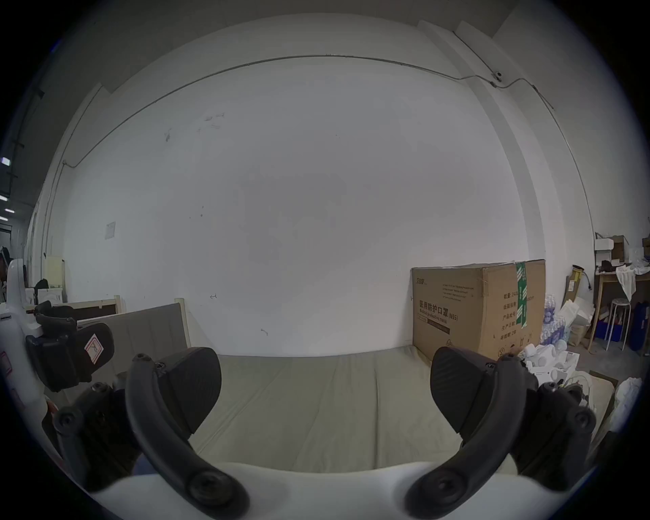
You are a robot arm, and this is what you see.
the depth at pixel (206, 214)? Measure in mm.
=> That's 1118 millimetres.
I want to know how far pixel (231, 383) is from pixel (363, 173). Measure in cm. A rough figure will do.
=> Roughly 140 centimetres in a straight line.
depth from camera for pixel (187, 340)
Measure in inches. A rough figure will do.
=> Pixel (187, 340) sits about 41 inches away.
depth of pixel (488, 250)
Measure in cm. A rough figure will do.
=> 112 centimetres or so.
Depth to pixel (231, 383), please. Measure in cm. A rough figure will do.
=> About 72 centimetres.
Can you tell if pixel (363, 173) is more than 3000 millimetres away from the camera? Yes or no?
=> No
